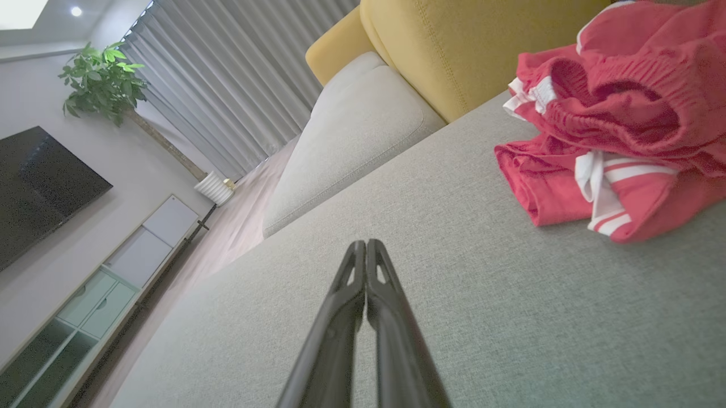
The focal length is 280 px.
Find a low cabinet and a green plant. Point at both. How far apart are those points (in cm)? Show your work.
Low cabinet: at (114, 272), depth ≈ 201.9 cm
Green plant: at (102, 79), depth ≈ 257.6 cm
Offset in the image plane ≈ 189.5 cm
Depth offset = 257.6 - 201.9 = 55.7 cm
Straight-line distance = √(offset in the image plane² + depth offset²) = √(189.5² + 55.7²) = 197.5 cm
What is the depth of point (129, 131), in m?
2.971
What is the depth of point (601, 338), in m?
0.148
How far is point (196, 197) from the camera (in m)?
3.372
